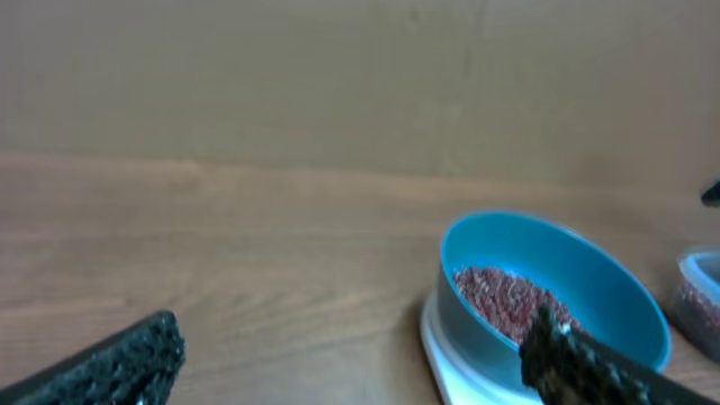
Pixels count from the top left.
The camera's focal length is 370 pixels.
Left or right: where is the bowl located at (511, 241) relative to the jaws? right
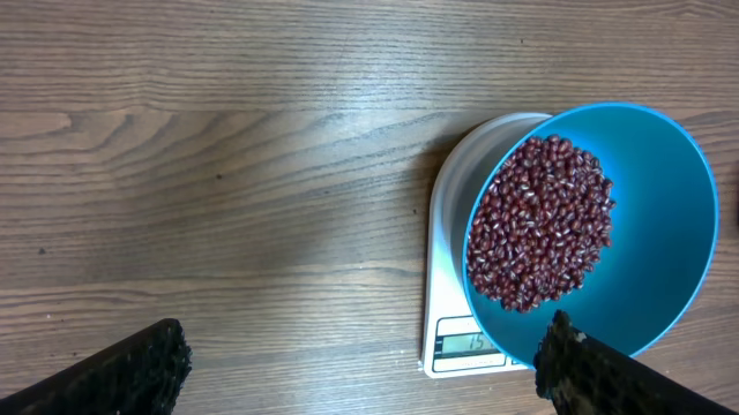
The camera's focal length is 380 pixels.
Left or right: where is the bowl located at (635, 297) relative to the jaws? right
